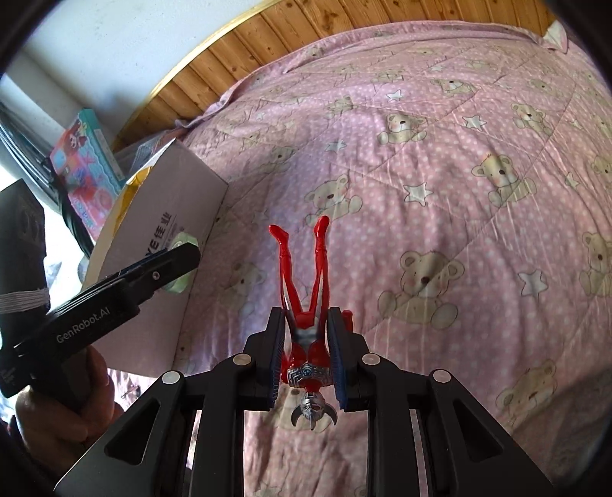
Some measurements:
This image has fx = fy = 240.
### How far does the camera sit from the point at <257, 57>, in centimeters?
46.3 cm

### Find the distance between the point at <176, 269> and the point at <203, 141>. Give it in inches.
19.5 in

